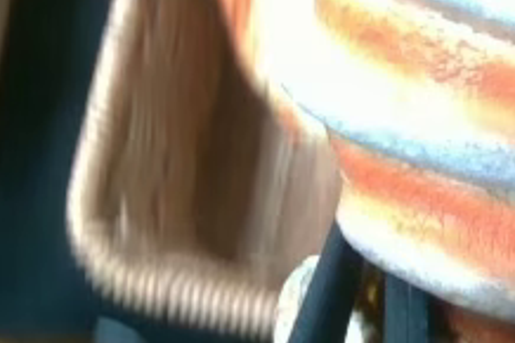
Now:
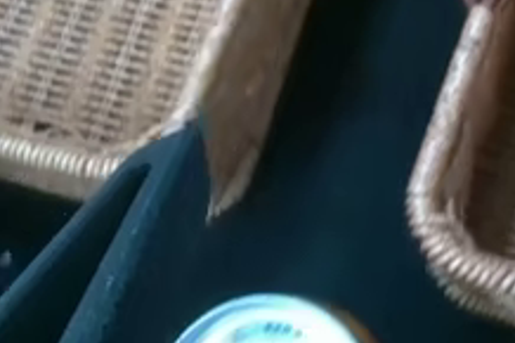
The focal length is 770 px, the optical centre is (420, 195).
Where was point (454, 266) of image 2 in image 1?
[120, 277]
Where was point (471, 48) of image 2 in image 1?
[117, 35]
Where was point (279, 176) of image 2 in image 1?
[6, 176]
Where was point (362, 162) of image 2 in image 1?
hidden
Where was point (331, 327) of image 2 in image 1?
out of view
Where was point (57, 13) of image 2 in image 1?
out of view
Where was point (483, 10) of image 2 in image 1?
out of view
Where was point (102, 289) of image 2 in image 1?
on the gripper
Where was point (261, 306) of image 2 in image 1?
out of view
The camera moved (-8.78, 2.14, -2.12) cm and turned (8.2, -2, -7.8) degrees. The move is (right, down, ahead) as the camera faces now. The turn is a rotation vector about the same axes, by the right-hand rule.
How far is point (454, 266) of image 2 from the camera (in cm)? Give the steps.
In image 1: (120, 277)
Lens distortion: small
Corrected for the turn = (120, 277) rotated by (-8.2, 2, 7.8) degrees = (128, 348)
Shift in x = 128 − 454 = -326 px
Pixels from centre = 128 − 420 = -292 px
Depth = (focal length × move right − pixels from centre × move ahead) ÷ shift = (770 × (-8.78) − (-292) × (-2.12)) ÷ (-326) = (-6760.6 − 619.04) ÷ (-326) = -7379.64 ÷ (-326) = 22.6 cm
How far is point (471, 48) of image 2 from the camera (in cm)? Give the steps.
In image 1: (117, 35)
Lens distortion: small
Corrected for the turn = (117, 35) rotated by (-8.2, 2, 7.8) degrees = (170, 112)
Shift in x = 170 − 471 = -301 px
Pixels from centre = 170 − 420 = -250 px
Depth = (focal length × move right − pixels from centre × move ahead) ÷ shift = (770 × (-8.78) − (-250) × (-2.12)) ÷ (-301) = (-6760.6 − 530) ÷ (-301) = -7290.6 ÷ (-301) = 24.2 cm
